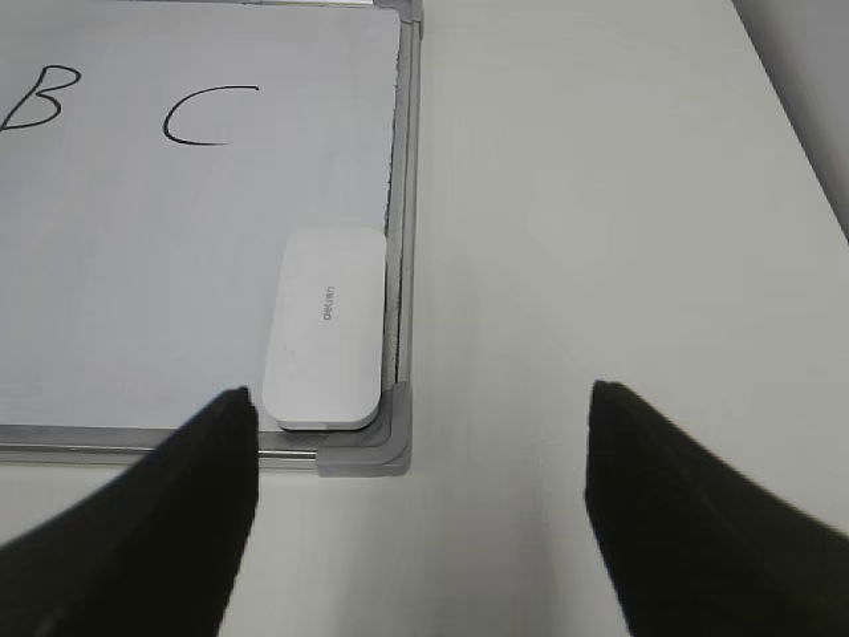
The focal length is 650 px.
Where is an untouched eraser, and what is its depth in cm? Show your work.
Pixel: (325, 344)
Edge pixels: (272, 326), (382, 331)
Apparent size = √((382 − 272)² + (331 − 326)²) = 110 px
Physical size ≈ 6.0 cm
Depth = focal length × physical size ÷ apparent size = 650 × 6.0 ÷ 110 = 35.5 cm
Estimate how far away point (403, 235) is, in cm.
42.3
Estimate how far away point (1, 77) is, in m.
0.523
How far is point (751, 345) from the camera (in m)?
0.384
